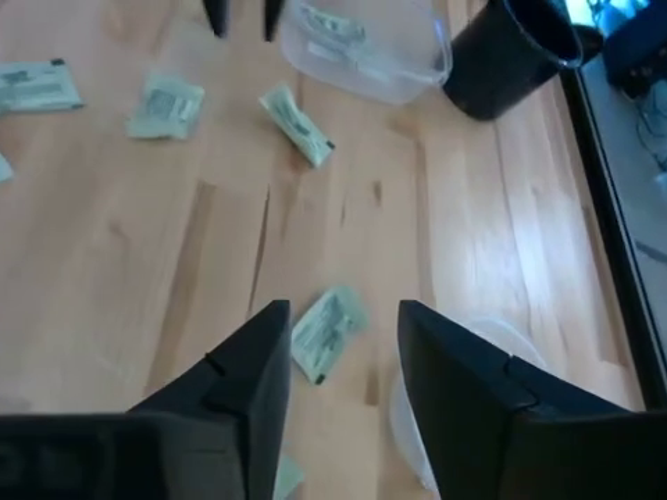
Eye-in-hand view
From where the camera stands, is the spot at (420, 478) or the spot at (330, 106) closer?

the spot at (420, 478)

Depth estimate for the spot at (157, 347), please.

around 21.7 centimetres

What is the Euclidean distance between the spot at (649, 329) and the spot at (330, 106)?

around 34.3 centimetres

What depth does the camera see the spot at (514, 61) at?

around 38.7 centimetres

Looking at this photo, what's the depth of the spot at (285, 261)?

around 27.4 centimetres

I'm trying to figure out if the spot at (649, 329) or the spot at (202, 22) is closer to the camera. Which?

the spot at (202, 22)

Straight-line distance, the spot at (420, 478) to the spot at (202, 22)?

around 33.2 centimetres

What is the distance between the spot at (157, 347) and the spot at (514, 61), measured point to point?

around 35.9 centimetres

